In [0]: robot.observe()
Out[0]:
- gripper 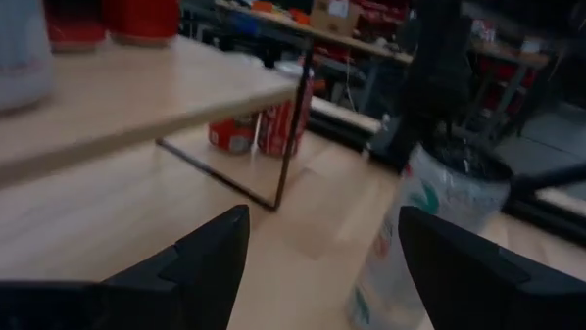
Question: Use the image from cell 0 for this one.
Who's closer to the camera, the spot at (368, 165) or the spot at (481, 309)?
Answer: Should be the spot at (481, 309).

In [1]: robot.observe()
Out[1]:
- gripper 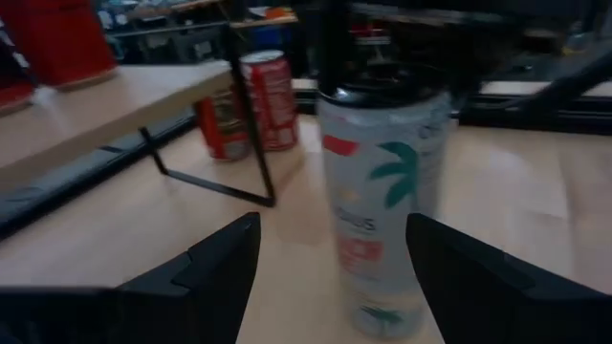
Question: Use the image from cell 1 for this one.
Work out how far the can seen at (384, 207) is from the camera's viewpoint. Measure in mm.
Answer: Its depth is about 142 mm.

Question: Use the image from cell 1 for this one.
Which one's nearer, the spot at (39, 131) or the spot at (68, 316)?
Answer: Looks like the spot at (68, 316).

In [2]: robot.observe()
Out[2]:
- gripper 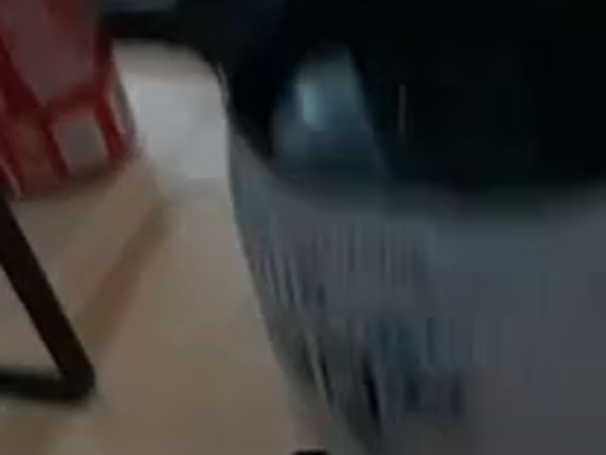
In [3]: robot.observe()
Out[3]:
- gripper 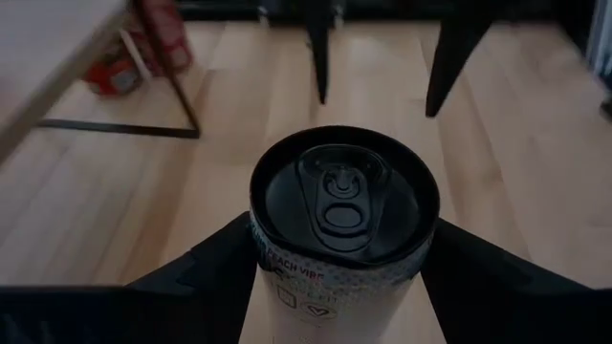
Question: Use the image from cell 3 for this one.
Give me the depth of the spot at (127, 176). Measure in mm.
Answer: 302 mm.

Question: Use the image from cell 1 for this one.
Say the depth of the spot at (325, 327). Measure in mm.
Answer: Somewhere near 206 mm.

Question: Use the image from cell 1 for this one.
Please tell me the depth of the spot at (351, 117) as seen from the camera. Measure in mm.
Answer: Roughly 125 mm.

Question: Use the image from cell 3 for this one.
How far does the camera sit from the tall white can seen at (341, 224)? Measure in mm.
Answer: 82 mm or so.

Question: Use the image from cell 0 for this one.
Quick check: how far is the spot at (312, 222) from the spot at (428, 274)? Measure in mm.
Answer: I'd say 265 mm.

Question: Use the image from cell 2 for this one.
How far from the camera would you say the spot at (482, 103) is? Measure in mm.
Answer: It's about 106 mm away.

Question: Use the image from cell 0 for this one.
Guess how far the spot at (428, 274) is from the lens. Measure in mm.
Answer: 86 mm from the camera.

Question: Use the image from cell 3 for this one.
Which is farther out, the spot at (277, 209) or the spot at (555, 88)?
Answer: The spot at (555, 88).

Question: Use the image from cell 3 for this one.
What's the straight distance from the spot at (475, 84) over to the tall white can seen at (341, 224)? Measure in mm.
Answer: 356 mm or so.

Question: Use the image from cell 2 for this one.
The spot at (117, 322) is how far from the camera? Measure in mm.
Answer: The camera is 330 mm from the spot at (117, 322).

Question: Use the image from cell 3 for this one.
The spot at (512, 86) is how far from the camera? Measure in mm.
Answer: Around 355 mm.

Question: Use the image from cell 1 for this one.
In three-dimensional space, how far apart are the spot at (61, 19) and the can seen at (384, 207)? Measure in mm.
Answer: Best guess: 294 mm.

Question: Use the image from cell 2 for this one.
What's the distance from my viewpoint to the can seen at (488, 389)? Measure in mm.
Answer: Estimated at 103 mm.

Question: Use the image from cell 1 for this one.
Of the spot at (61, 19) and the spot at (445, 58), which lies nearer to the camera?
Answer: That's the spot at (445, 58).

